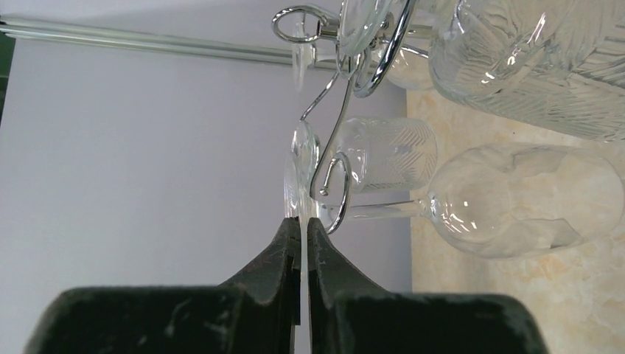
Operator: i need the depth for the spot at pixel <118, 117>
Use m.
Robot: 0.728 m.
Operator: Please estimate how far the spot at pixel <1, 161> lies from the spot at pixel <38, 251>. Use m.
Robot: 0.209 m.
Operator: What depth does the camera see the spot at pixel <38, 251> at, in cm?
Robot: 66.0 cm.
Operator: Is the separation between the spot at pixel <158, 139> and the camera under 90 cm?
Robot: Yes.
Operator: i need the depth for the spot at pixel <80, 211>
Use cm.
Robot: 68.6 cm.
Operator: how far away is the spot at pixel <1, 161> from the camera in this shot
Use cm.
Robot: 67.0 cm.
